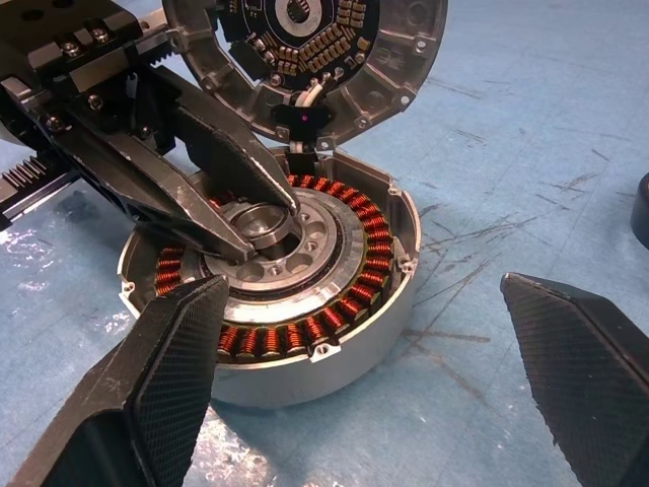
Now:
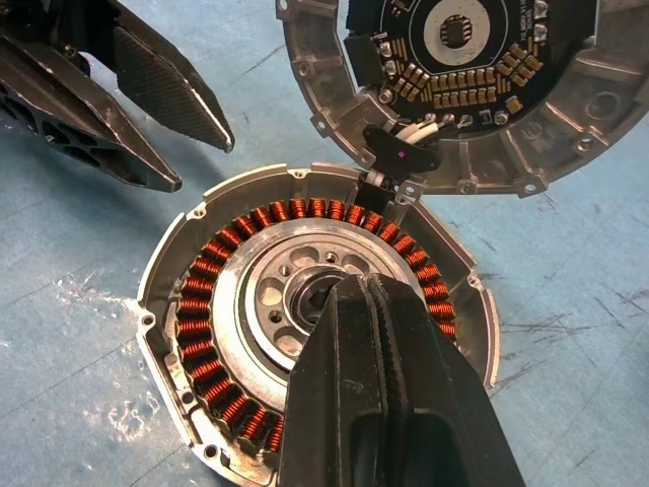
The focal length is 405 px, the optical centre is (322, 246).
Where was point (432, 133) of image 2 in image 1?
[319, 92]
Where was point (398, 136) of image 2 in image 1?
[296, 105]
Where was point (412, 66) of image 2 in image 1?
[282, 48]
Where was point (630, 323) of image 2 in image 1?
[573, 204]
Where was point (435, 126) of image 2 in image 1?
[319, 86]
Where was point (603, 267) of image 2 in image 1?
[538, 170]
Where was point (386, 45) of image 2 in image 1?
[259, 41]
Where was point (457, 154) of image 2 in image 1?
[343, 99]
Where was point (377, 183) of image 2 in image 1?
[299, 150]
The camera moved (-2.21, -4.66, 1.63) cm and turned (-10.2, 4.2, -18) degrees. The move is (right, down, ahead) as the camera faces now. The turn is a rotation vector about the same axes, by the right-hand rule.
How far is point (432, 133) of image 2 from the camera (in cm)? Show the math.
Match in image 1: (319, 92)
Lens distortion: small
With the camera's turn undone = (319, 92) rotated by (10.2, -4.2, 18) degrees = (352, 7)
Disparity in y = 7 - 133 = -126 px
Pixels from centre = 7 - 246 = -239 px
Depth = (focal length * move down - pixels from centre * move ahead) / disparity = (405 * (-4.66) - (-239) * 1.63) / (-126) = (-1887.3 - (-389.57)) / (-126) = -1497.73 / (-126) = 11.9 cm
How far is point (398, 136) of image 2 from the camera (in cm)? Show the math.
Match in image 1: (296, 105)
Lens distortion: small
With the camera's turn undone = (296, 105) rotated by (10.2, -4.2, 18) degrees = (324, 12)
Disparity in y = 12 - 136 = -124 px
Pixels from centre = 12 - 246 = -234 px
Depth = (focal length * move down - pixels from centre * move ahead) / disparity = (405 * (-4.66) - (-234) * 1.63) / (-124) = (-1887.3 - (-381.42)) / (-124) = -1505.88 / (-124) = 12.1 cm
